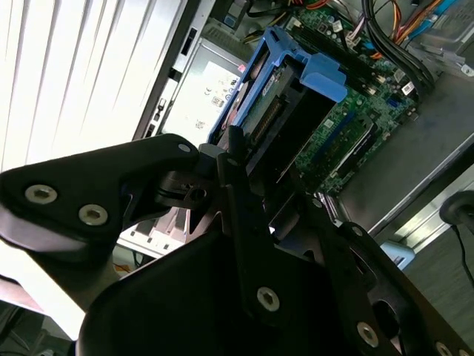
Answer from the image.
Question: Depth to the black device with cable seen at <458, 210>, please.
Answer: It's roughly 57 cm from the lens.

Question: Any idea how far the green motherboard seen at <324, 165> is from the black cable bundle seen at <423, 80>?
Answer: Roughly 18 cm.

